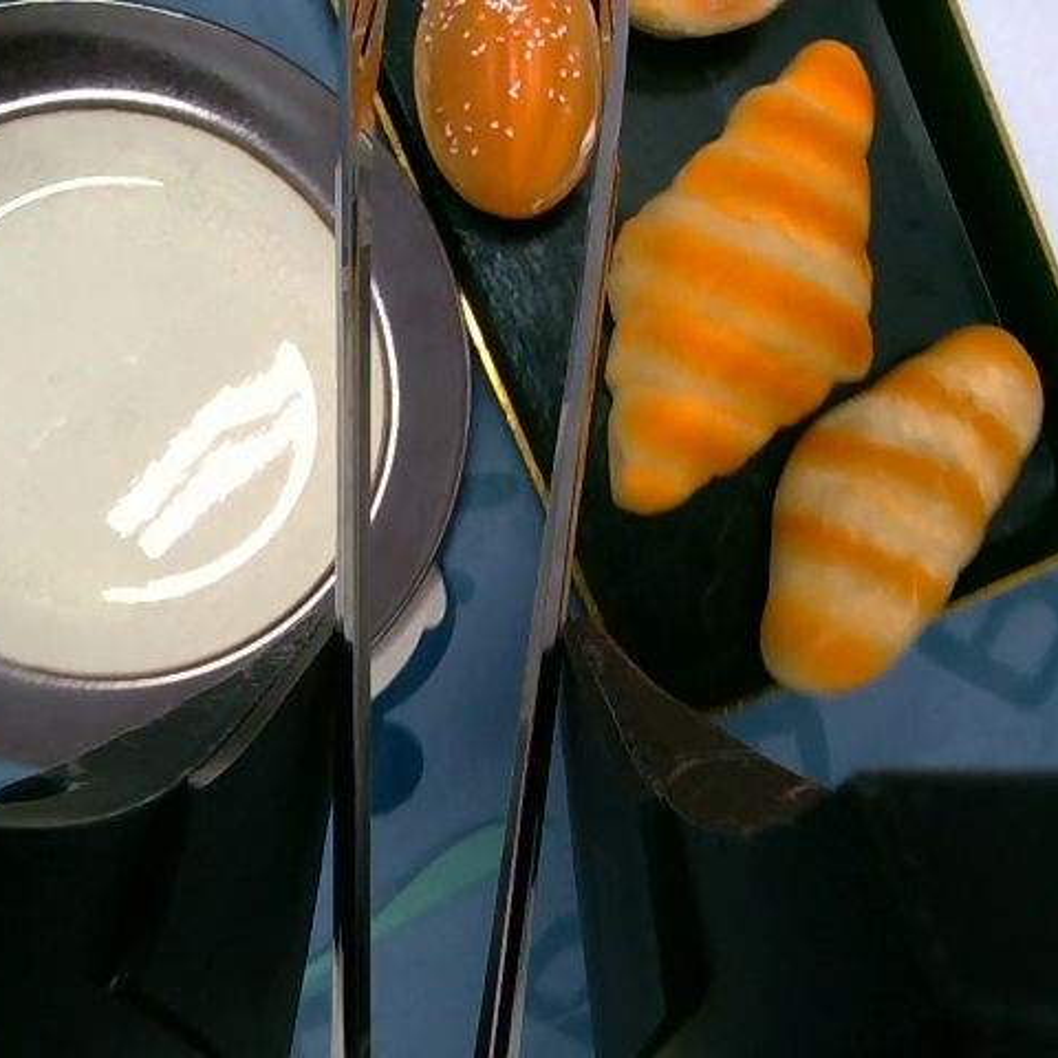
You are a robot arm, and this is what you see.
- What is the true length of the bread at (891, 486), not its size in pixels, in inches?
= 5.1
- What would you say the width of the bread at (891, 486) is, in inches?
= 2.4
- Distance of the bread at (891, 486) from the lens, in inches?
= 9.8
